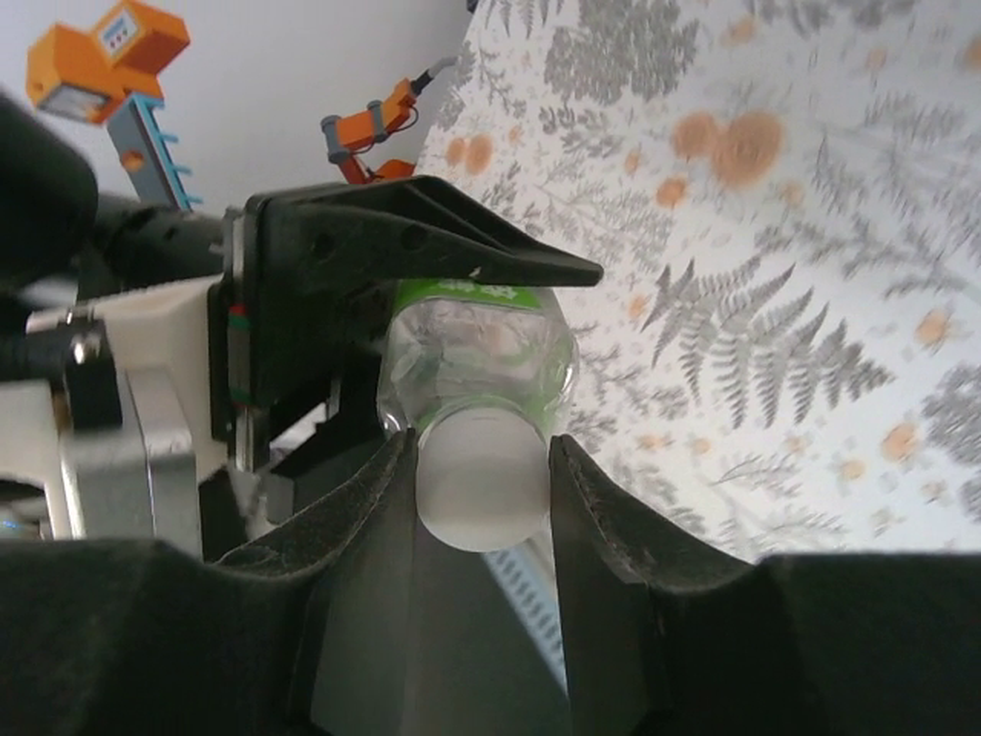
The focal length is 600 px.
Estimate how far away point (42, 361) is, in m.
0.14
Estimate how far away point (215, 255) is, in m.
0.20
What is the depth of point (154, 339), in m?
0.16
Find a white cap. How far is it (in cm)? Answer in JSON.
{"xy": [483, 499], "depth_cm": 14.2}
